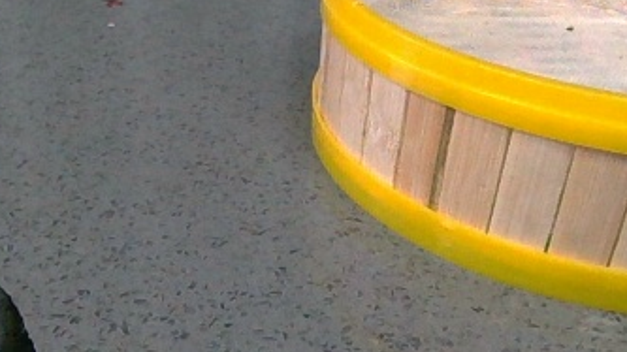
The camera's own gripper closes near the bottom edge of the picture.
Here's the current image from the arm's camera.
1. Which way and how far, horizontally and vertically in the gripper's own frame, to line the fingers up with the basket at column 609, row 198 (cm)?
The gripper should go 8 cm to the right and 4 cm down.
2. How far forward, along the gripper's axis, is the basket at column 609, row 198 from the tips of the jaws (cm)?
The basket at column 609, row 198: 10 cm.
